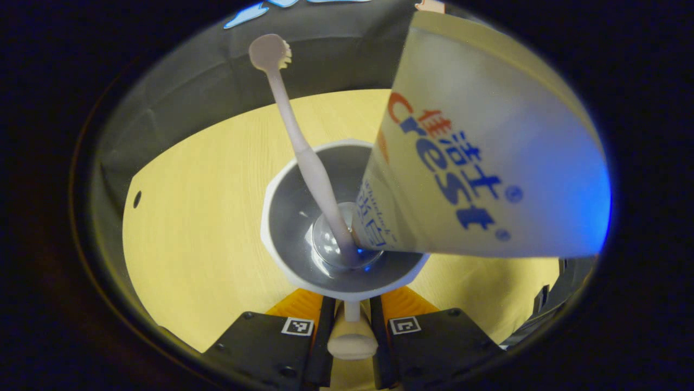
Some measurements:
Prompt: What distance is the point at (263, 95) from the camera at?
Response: 38.6 cm

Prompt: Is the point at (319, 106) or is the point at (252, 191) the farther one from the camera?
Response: the point at (319, 106)

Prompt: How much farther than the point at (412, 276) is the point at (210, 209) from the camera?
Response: 14.0 cm

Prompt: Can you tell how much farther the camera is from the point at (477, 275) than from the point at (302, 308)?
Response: 9.2 cm

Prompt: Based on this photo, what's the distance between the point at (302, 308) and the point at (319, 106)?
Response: 40.6 cm

